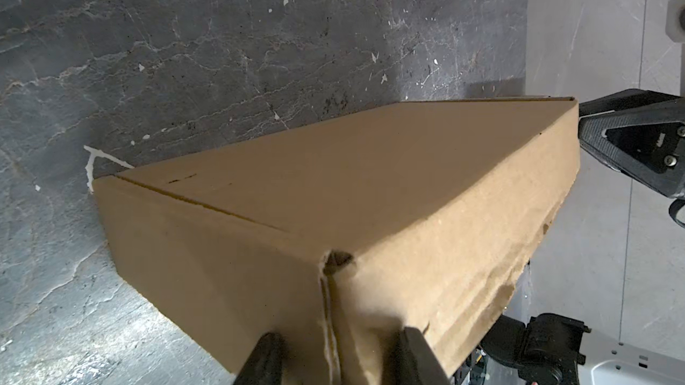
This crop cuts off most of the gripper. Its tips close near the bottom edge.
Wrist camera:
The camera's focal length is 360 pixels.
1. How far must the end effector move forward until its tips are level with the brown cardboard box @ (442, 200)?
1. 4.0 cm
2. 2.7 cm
2. 2.7 cm
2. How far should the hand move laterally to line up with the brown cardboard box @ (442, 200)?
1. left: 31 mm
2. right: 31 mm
2. right: 31 mm
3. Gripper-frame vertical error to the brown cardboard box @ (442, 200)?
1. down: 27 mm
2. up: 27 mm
2. up: 27 mm
